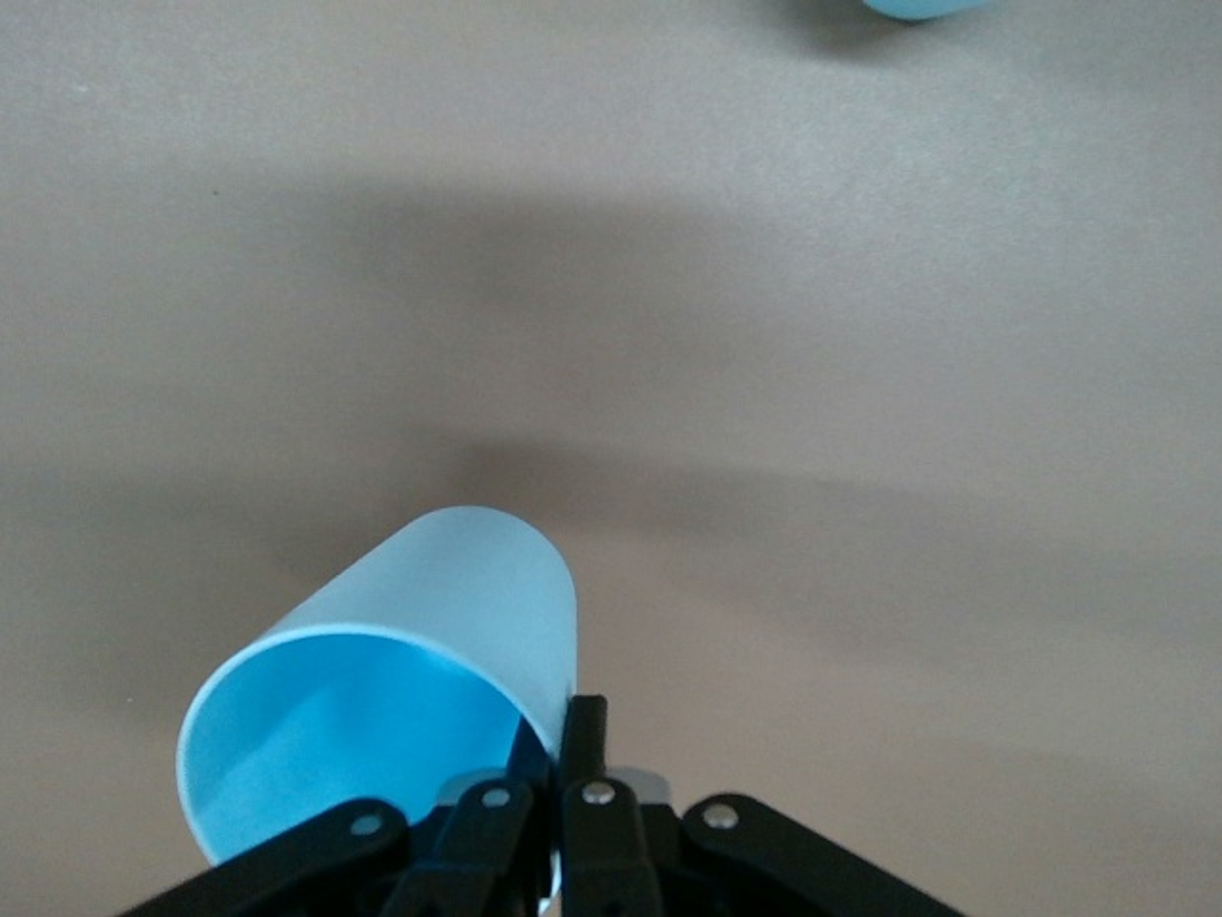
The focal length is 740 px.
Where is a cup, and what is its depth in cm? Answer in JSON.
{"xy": [396, 682], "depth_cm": 20.2}
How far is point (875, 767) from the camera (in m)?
0.328
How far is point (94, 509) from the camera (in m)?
0.327
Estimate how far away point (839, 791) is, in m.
0.334
